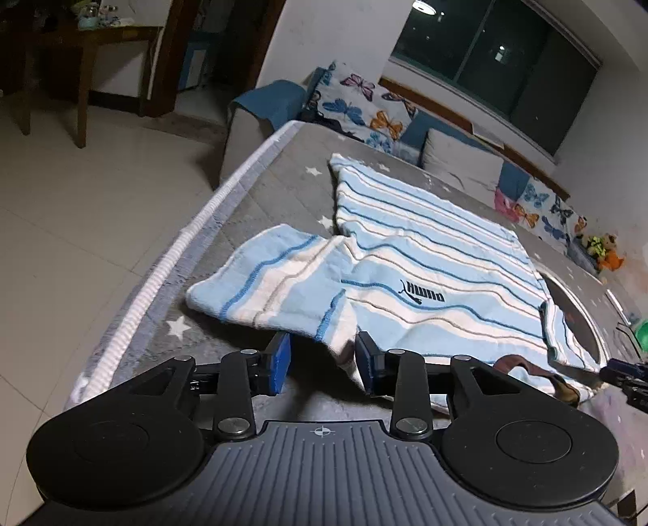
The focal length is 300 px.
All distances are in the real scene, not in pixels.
(1) Can you estimate how far the point at [280, 412] is from the point at [446, 137]?
Solution: about 195.5 centimeters
(2) I need to know: is the point at [446, 137] over 70 centimeters from the camera?
Solution: yep
(3) Tell me how far into the scene the point at [247, 250] sits, measured from the camera.
Solution: about 23.2 centimeters
(4) Depth of the point at [280, 412] from the viewer?
Solution: about 16.0 centimeters
